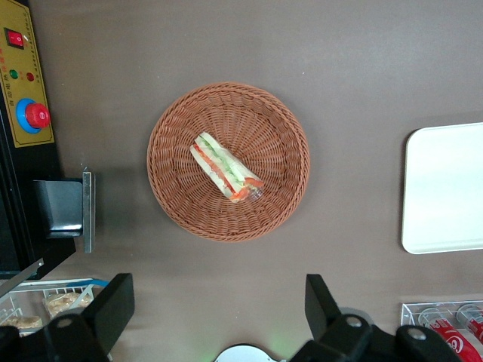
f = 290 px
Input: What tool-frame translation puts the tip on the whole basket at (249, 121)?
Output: Should be 1.0 inches to the right, 4.2 inches up and 15.9 inches forward.
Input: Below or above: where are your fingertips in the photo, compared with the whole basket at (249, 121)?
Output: In the photo, the fingertips are below the whole basket at (249, 121).
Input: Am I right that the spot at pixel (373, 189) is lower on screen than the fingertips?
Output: No.
